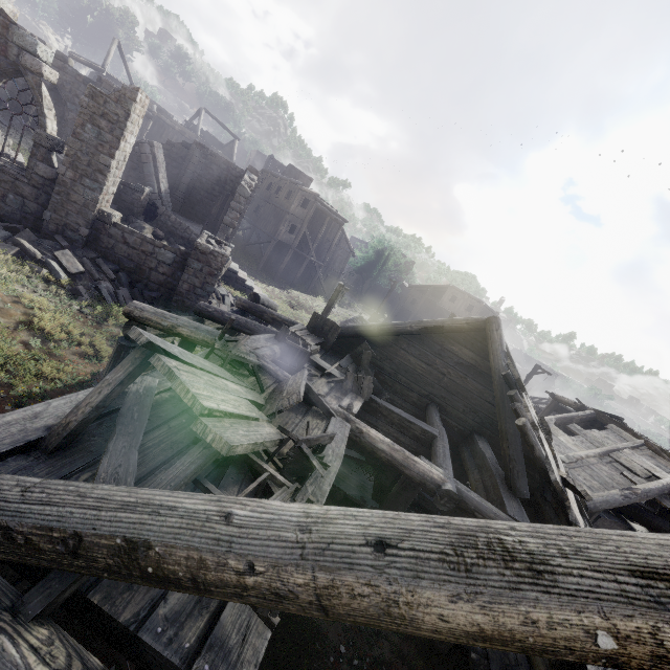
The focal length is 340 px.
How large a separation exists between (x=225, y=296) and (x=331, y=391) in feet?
40.4

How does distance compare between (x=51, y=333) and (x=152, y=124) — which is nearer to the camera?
(x=51, y=333)

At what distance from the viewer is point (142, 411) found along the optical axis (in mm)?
3395

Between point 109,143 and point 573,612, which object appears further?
point 109,143

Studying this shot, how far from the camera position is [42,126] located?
11.1 m

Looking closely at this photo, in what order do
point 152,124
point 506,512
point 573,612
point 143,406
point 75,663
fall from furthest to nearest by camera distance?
1. point 152,124
2. point 506,512
3. point 143,406
4. point 75,663
5. point 573,612

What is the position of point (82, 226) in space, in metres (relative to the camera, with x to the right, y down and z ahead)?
(-9.13, -3.91, 12.10)

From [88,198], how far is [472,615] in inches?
598

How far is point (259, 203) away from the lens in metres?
36.6

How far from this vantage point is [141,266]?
13.3 m

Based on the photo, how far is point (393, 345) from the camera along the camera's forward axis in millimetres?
10617

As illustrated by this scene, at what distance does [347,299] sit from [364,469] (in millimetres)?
36414

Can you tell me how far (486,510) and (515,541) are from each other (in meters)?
5.72

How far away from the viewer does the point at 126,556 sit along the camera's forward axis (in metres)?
1.59

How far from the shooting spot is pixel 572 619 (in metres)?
1.15

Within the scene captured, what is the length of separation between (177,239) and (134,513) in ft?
61.7

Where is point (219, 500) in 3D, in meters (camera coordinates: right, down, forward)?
(-0.59, 0.84, 1.70)

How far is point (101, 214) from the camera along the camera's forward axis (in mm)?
12305

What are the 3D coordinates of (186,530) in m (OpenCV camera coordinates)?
(-0.70, 0.92, 1.57)

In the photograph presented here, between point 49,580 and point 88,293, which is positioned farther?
point 88,293

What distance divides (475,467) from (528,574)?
8495mm

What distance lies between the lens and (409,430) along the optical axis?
26.7 ft

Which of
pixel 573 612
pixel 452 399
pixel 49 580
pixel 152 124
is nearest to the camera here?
pixel 573 612
